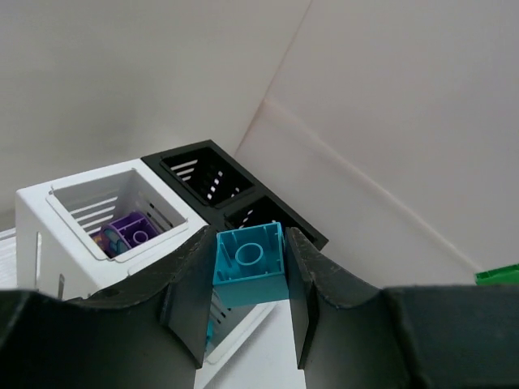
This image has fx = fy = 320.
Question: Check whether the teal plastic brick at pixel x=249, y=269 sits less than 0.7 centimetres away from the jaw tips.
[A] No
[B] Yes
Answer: A

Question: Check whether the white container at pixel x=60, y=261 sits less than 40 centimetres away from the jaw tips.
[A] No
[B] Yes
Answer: B

